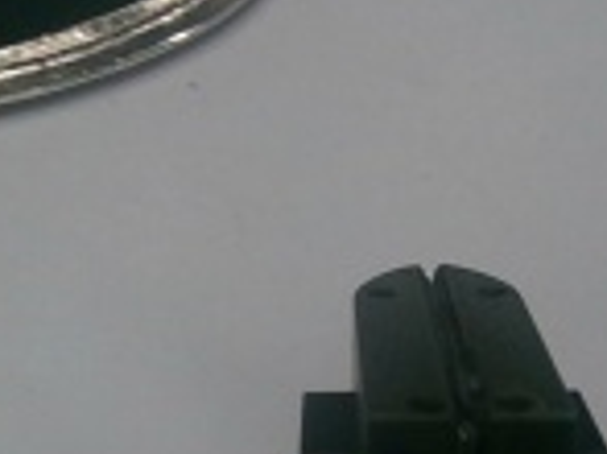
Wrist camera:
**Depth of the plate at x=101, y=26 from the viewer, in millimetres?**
around 229 mm

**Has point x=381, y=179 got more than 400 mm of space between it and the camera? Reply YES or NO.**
NO

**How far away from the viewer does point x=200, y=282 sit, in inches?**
around 7.0 in

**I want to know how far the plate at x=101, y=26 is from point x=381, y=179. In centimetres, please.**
around 8.4 cm

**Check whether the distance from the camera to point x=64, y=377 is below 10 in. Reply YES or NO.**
YES

